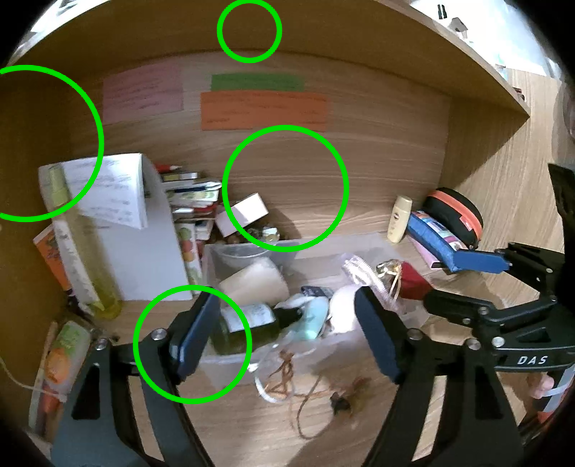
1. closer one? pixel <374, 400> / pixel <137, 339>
Pretty sure it's pixel <374, 400>.
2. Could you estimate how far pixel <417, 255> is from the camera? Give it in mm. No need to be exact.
406 millimetres from the camera.
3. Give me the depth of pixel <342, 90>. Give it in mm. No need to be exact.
I'd say 309 millimetres.
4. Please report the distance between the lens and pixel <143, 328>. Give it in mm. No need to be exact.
Roughly 226 millimetres from the viewpoint.
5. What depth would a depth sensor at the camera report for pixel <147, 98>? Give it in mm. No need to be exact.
Approximately 244 millimetres.
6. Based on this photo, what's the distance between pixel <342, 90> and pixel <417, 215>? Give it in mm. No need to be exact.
I'd say 292 millimetres.
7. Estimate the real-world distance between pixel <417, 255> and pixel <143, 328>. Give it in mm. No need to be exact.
503 millimetres
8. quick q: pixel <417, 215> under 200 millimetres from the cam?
No.
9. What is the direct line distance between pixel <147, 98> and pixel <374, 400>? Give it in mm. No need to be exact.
Around 496 millimetres.
